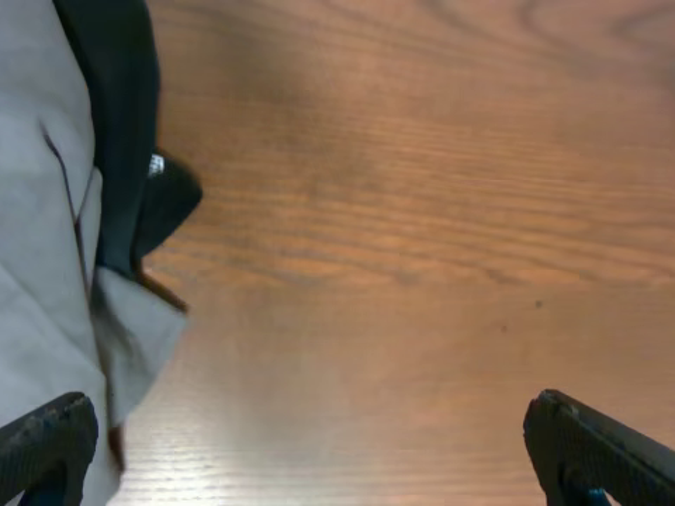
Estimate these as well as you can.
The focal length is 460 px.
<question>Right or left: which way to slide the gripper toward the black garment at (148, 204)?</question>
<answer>Left.</answer>
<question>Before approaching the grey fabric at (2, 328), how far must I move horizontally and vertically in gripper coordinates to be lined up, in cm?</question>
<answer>Left 16.5 centimeters and down 6.9 centimeters.</answer>
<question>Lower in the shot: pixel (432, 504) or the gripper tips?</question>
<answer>Pixel (432, 504).</answer>
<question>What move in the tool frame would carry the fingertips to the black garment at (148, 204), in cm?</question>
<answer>Left 11.2 centimeters, down 3.4 centimeters and forward 22.3 centimeters.</answer>
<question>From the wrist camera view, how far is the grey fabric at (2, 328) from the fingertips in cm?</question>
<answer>21.9 centimeters.</answer>
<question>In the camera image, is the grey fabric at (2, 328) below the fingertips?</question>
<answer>No.</answer>
